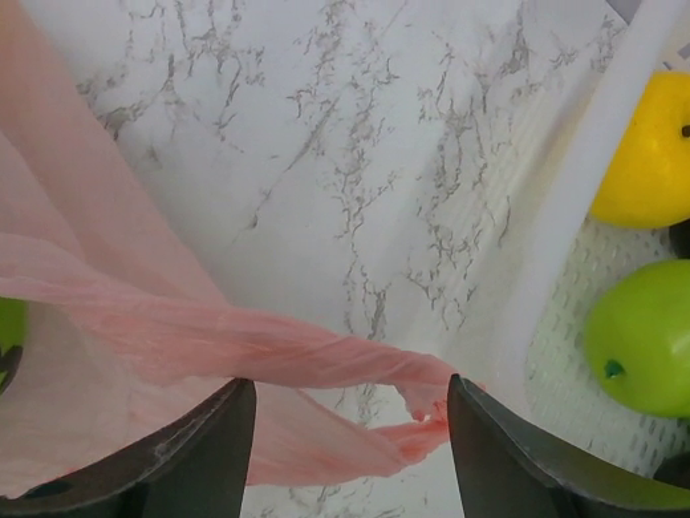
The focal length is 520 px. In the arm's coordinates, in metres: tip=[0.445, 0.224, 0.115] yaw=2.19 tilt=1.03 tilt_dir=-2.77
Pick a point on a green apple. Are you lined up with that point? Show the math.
Green apple: at (678, 338)
Where the gripper would land, going straight down: (299, 390)
Gap right in the picture ≈ 0.171 m
Gap up in the picture ≈ 0.021 m
Picture right, in the arm's axes = (cos(yaw), sin(yaw)) = (cos(2.19), sin(2.19)) = (-0.580, 0.814)
Picture up, in the arm's axes = (-sin(yaw), cos(yaw)) = (-0.814, -0.580)
Move = gap right * picture right + gap up * picture up = 0.171 * (-0.580, 0.814) + 0.021 * (-0.814, -0.580) = (-0.116, 0.127) m
New position = tip + move = (0.445, 0.224) + (-0.116, 0.127) = (0.329, 0.351) m
Length of the move = sqrt((-0.116)^2 + 0.127^2) = 0.172 m
Lined up (within 0.02 m)? 0.172 >= 0.02, so no
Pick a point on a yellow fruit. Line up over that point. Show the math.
Yellow fruit: at (674, 162)
Where the gripper would land, going straight down: (299, 390)
Gap right in the picture ≈ 0.179 m
Gap up in the picture ≈ 0.106 m
Picture right, in the arm's axes = (cos(yaw), sin(yaw)) = (cos(2.19), sin(2.19)) = (-0.580, 0.814)
Picture up, in the arm's axes = (-sin(yaw), cos(yaw)) = (-0.814, -0.580)
Move = gap right * picture right + gap up * picture up = 0.179 * (-0.580, 0.814) + 0.106 * (-0.814, -0.580) = (-0.190, 0.084) m
New position = tip + move = (0.445, 0.224) + (-0.190, 0.084) = (0.255, 0.308) m
Length of the move = sqrt((-0.190)^2 + 0.084^2) = 0.208 m
Already lined up (within 0.02 m)? 0.208 >= 0.02, so no
